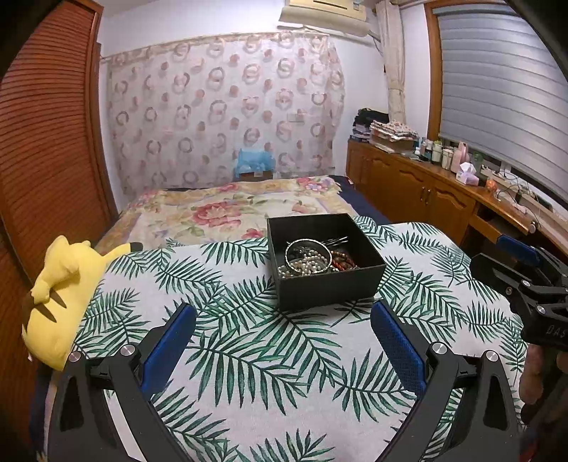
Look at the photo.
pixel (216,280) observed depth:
29 cm
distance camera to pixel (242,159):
196 cm
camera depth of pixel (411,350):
7 cm
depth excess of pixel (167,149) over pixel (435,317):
148 cm
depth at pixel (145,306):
24 cm
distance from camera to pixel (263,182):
145 cm
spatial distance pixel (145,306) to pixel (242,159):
194 cm
